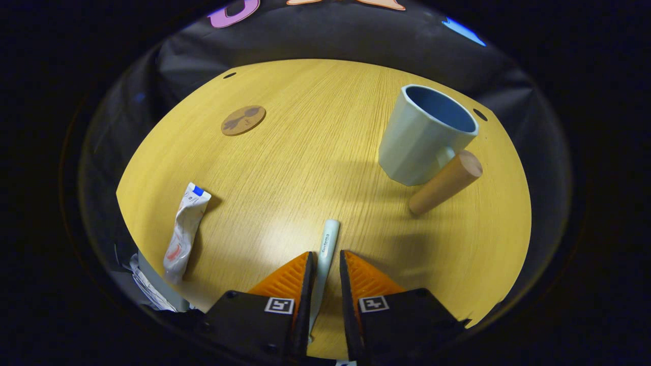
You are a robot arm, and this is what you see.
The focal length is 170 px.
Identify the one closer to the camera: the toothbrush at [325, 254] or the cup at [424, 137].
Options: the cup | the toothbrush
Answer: the cup
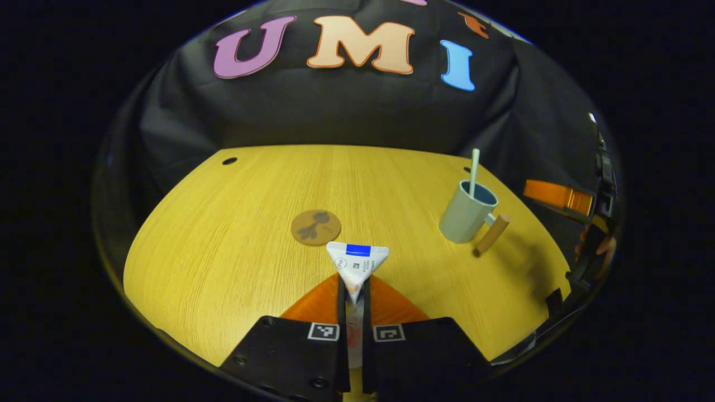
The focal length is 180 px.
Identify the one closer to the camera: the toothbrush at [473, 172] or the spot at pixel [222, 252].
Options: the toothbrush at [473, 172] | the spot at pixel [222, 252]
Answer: the spot at pixel [222, 252]
